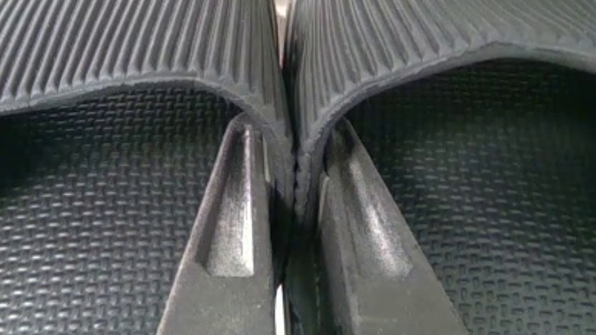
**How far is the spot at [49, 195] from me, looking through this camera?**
4.3 inches.

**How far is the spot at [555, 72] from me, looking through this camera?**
5.1 inches.

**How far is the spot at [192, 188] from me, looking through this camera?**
4.3 inches.

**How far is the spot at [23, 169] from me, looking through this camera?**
4.3 inches.

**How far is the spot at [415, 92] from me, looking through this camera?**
5.0 inches.

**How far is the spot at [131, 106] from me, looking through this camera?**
4.6 inches.

